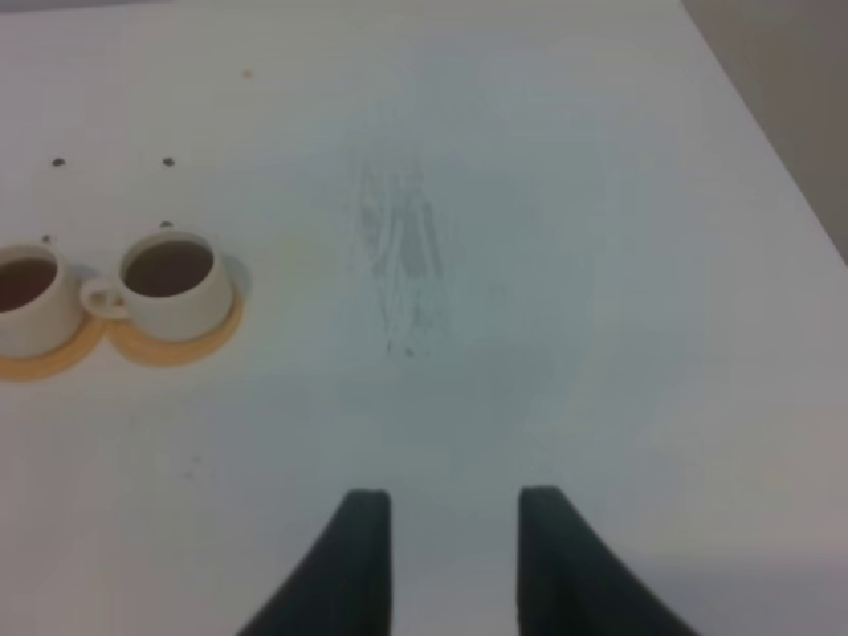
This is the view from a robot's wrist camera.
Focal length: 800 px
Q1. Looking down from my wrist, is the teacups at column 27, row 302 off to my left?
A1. yes

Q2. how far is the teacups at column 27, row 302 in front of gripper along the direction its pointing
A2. 27.2 centimeters

